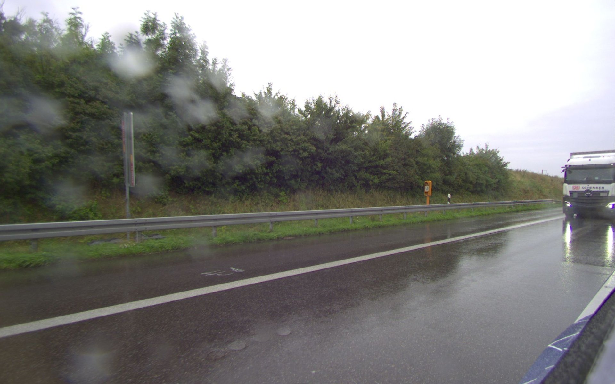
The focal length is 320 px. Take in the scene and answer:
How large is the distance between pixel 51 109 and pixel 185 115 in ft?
13.6

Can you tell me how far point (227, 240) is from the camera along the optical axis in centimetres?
897

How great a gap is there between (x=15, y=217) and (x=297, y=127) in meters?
11.4

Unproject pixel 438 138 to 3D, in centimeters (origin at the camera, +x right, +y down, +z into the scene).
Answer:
(1123, -400, 2639)

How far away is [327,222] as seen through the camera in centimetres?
1245

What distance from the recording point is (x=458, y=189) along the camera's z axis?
1110 inches

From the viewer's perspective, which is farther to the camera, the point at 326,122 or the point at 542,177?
the point at 542,177

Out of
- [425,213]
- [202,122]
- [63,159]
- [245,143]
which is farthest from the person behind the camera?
[425,213]

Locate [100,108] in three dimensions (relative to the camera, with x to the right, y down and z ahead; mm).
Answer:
(-6720, -2545, 10551)

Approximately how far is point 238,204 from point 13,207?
287 inches

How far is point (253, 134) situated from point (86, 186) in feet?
21.6

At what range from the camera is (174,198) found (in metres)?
12.5

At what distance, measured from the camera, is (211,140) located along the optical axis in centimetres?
1321

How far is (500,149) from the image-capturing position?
34.3 meters

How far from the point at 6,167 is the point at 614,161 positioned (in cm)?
2703

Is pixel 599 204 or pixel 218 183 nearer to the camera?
pixel 218 183

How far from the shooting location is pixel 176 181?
13.0 meters

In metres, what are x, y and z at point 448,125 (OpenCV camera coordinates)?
(12.34, -5.16, 27.10)

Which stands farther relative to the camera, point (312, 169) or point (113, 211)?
point (312, 169)

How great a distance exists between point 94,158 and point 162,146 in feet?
7.26

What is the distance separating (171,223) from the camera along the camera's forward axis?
8.38 meters

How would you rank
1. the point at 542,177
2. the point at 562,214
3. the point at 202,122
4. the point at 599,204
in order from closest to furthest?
the point at 202,122, the point at 599,204, the point at 562,214, the point at 542,177

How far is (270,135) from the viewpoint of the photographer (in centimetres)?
1487
